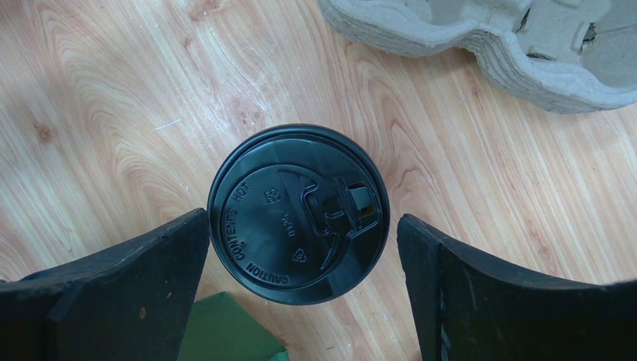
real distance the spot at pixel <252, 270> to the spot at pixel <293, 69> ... 172 millimetres
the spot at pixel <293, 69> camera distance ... 253 millimetres
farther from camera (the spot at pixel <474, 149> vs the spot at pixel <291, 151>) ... The spot at pixel <474, 149>
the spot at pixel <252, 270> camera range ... 135 millimetres
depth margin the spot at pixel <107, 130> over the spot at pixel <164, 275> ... 157 millimetres
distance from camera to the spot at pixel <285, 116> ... 258 millimetres
